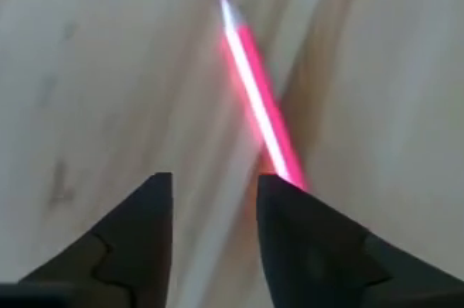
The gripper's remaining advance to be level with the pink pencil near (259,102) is 33 mm.
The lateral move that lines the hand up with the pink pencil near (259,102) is 13 mm to the right.
